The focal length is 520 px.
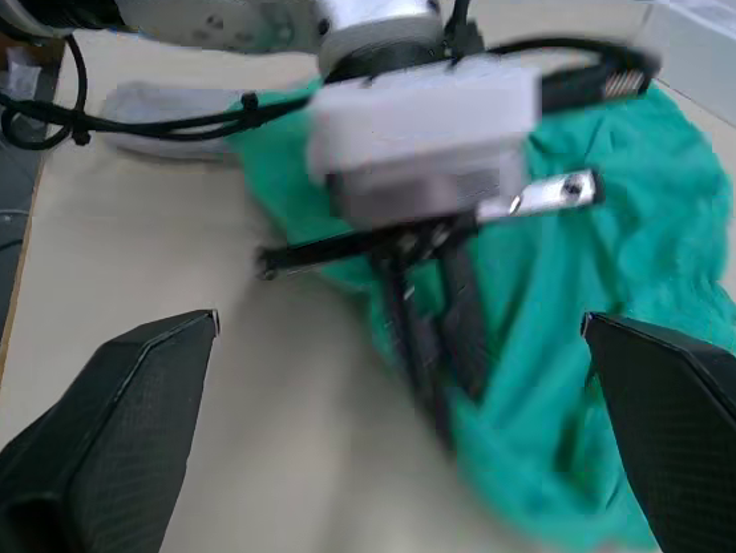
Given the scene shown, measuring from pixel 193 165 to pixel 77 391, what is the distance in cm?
28.6

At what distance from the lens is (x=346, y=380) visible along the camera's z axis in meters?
0.224

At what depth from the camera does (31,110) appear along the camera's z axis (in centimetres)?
29.6

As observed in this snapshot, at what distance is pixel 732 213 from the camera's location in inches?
13.96

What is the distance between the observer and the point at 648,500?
0.078 m

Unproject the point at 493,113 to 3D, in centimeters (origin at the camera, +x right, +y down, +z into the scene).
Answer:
(2.9, -3.8, 12.0)

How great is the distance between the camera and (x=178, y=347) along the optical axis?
8.1cm

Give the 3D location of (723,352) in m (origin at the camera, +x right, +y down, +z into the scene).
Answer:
(0.050, 0.011, 0.072)

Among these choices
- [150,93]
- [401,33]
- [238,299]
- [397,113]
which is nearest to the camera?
[397,113]

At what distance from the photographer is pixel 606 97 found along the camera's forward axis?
15.2 cm

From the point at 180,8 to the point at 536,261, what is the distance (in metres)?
0.199

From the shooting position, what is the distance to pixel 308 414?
214 millimetres

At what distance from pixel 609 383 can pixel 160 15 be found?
227 millimetres

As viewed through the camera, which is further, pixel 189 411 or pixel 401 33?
pixel 401 33

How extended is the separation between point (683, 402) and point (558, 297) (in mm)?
188

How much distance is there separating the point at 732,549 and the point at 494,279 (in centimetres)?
19.7

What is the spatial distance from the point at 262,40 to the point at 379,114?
0.140m

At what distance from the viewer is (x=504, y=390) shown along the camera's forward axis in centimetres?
20.9

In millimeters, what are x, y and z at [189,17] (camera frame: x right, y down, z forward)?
(-77, -111, 222)

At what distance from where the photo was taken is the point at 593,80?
0.488 feet

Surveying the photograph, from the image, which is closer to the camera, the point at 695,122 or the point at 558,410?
the point at 558,410

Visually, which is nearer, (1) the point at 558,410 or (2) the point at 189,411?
(2) the point at 189,411

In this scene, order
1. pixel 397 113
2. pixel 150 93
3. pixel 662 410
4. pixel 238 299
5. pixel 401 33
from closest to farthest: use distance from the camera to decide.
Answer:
pixel 662 410 < pixel 397 113 < pixel 401 33 < pixel 238 299 < pixel 150 93
